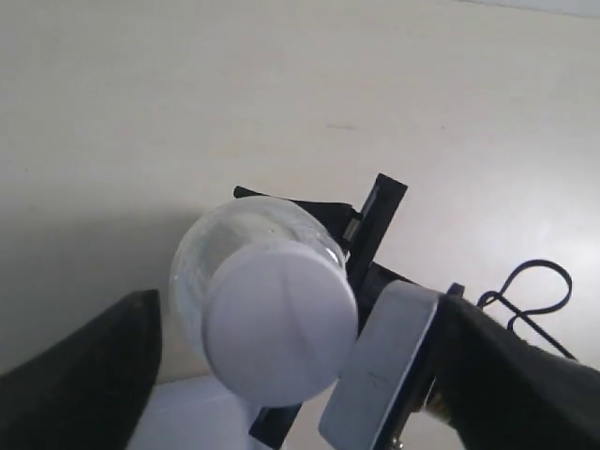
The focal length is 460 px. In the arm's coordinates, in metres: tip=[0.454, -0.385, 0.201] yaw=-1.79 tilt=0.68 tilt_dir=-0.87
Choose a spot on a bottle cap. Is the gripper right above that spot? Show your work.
Bottle cap: at (279, 323)
Spot straight below the gripper: (304, 327)
Offset right in the picture ≈ -0.006 m
Offset up in the picture ≈ 0.001 m
Picture right, in the arm's axes = (cos(yaw), sin(yaw)) = (cos(-1.79), sin(-1.79)) = (-0.217, -0.976)
Picture up, in the arm's axes = (-sin(yaw), cos(yaw)) = (0.976, -0.217)
Move = offset right · picture right + offset up · picture up = -0.006 · (-0.217, -0.976) + 0.001 · (0.976, -0.217) = (0.002, 0.006) m
Target = tip + move = (0.454, -0.385) + (0.002, 0.006) = (0.456, -0.379) m
Length of the move = √(0.002² + 0.006²) = 0.006 m
Lined up (within 0.02 m)? 0.006 < 0.02, so yes
